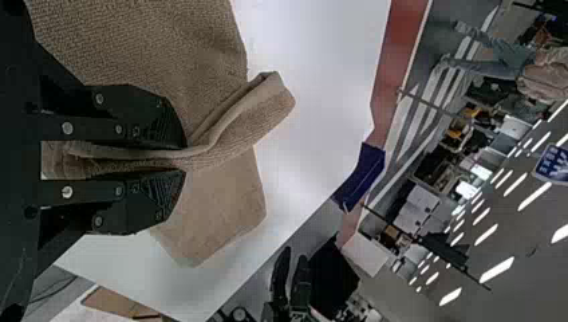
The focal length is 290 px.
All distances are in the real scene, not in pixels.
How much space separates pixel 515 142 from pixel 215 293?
33.046ft

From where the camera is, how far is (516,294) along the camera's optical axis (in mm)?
4467

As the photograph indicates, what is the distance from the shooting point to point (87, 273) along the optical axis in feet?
1.058

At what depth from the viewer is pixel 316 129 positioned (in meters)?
0.554

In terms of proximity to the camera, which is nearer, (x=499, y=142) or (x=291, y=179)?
(x=291, y=179)

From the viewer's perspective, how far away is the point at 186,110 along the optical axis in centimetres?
28.7

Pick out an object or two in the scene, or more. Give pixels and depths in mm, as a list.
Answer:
- towel (219,218): 444 mm

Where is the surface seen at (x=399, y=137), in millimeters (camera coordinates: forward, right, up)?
(4790, 1914, 368)

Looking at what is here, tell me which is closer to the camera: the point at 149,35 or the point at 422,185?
the point at 149,35

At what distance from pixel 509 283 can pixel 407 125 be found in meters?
3.114

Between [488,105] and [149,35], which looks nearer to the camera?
[149,35]

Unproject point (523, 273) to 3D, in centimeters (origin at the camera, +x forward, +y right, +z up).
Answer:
(461.6, 384.1, -182.0)

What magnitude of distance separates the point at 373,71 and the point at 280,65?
0.971 ft

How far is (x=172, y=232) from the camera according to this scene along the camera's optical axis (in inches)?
15.11

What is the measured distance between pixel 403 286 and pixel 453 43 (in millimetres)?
5033

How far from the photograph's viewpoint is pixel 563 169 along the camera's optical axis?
8.307ft

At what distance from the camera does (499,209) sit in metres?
6.729

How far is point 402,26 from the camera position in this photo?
8.610 ft
